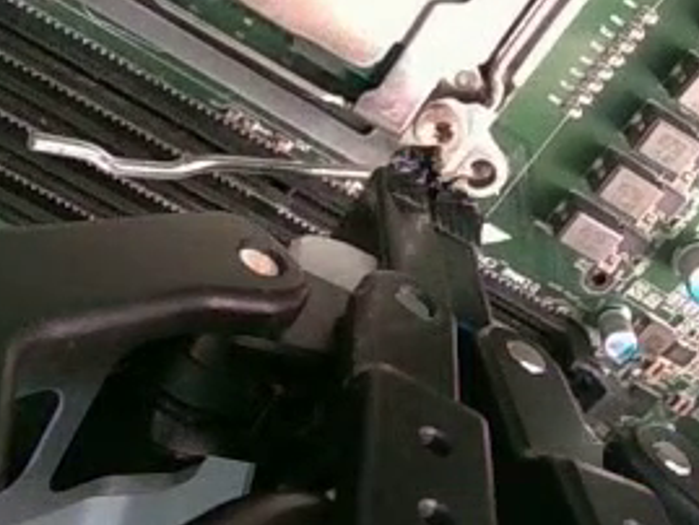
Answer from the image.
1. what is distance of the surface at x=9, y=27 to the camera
17 cm
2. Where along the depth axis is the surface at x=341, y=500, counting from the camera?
9 cm
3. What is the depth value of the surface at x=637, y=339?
20 cm
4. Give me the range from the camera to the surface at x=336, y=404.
10 cm
